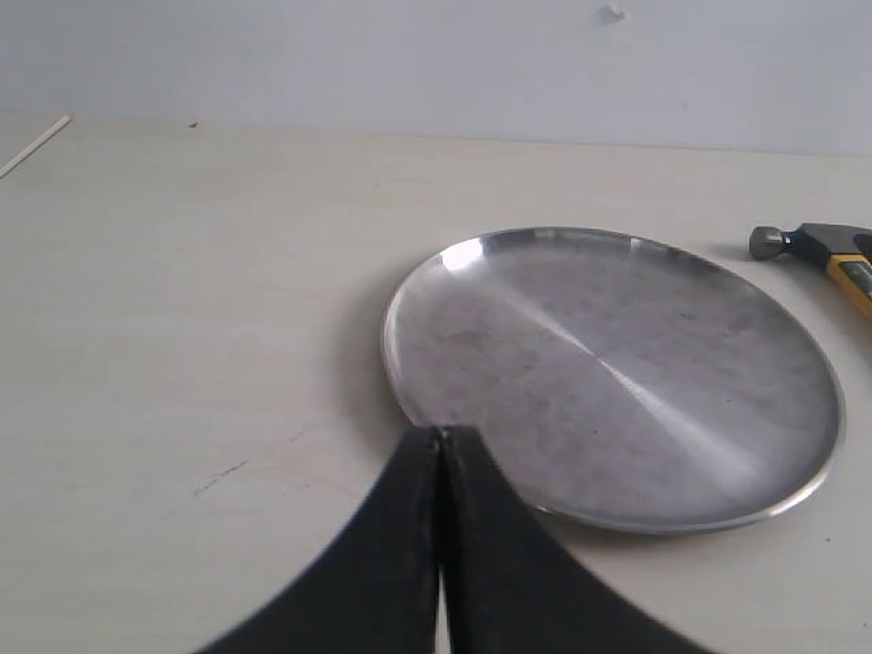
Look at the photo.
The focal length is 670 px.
How far off are the gripper fingertips from the hammer handle in m? about 0.446 meters
